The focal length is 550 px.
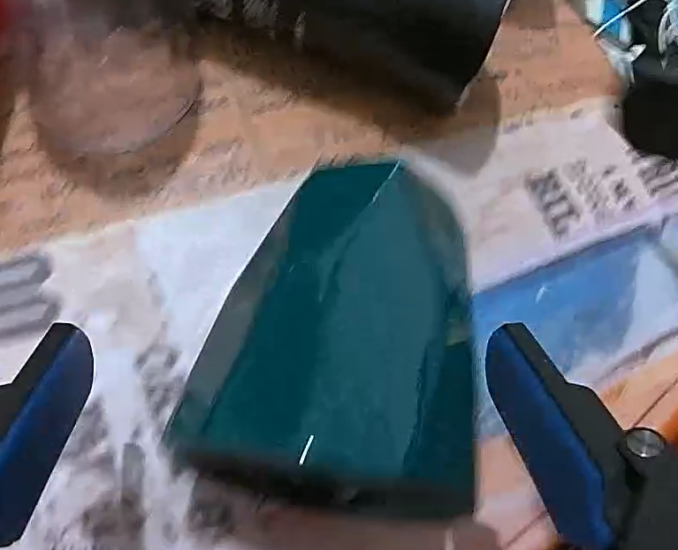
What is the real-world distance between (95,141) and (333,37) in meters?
0.096

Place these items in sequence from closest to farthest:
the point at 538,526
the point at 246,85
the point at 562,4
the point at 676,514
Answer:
the point at 676,514 → the point at 538,526 → the point at 246,85 → the point at 562,4

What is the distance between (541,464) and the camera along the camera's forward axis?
0.093 metres

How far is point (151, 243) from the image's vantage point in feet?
0.570

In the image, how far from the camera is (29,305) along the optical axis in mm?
157

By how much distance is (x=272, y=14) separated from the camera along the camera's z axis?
18.6 centimetres

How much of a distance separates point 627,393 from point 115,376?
180 mm

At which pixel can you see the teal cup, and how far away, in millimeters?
[342, 331], 110 millimeters

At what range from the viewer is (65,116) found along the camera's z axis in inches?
6.60

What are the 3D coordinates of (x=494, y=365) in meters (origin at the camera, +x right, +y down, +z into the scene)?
(0.035, 0.021, 0.117)

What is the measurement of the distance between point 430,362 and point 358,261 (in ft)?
0.094

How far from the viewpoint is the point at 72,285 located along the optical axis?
0.534 ft

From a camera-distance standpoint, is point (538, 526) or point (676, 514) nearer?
point (676, 514)

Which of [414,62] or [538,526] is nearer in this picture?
[538,526]

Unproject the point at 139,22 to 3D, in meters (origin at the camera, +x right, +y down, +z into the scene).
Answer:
(-0.062, -0.077, 0.147)

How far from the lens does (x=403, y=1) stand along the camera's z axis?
0.557 feet

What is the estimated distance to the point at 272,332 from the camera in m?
0.111

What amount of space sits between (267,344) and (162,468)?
69mm

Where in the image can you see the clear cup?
(103, 13)
